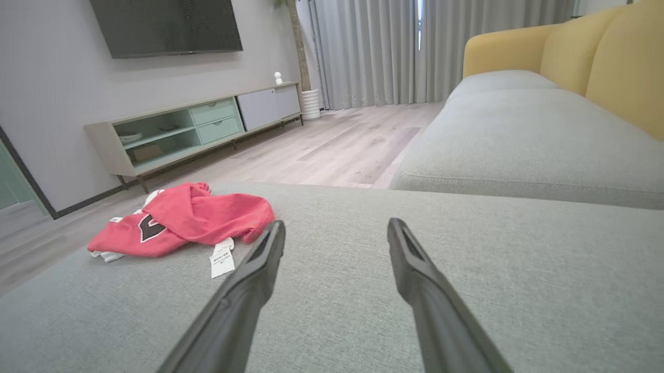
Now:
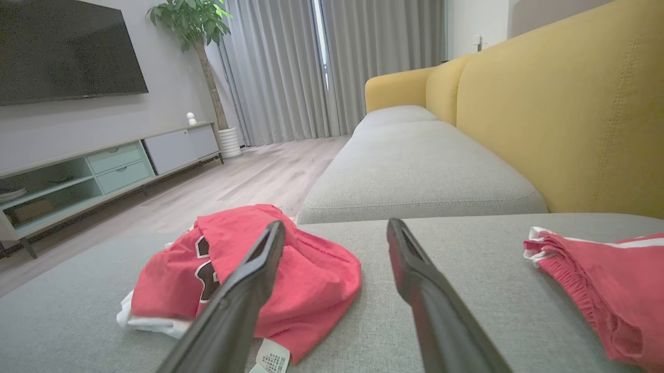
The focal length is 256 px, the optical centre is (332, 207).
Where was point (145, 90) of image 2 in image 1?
[240, 48]
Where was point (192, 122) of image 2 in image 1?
[278, 82]
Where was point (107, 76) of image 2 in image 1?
[209, 33]
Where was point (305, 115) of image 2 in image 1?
[389, 79]
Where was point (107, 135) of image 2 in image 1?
[206, 91]
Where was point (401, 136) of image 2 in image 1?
[517, 104]
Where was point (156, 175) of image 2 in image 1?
[245, 131]
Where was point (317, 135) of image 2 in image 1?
[400, 101]
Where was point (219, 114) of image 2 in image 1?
[303, 75]
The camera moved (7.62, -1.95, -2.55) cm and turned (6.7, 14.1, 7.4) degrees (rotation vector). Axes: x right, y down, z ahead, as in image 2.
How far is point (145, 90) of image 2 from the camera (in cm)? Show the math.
Same point in image 1: (240, 48)
Lens distortion: small
With the camera's turn undone = (240, 48) rotated by (-6.7, -14.1, -7.4) degrees = (149, 86)
Parallax in x = 149 - 145 = 4 px, too small to triangulate
Depth by eye: about 234.4 cm
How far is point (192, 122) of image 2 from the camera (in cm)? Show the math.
Same point in image 1: (278, 82)
Lens distortion: small
With the camera's turn undone = (278, 82) rotated by (-6.7, -14.1, -7.4) degrees = (197, 120)
Parallax in x = 197 - 192 = 5 px, too small to triangulate
Depth by eye: about 281.0 cm
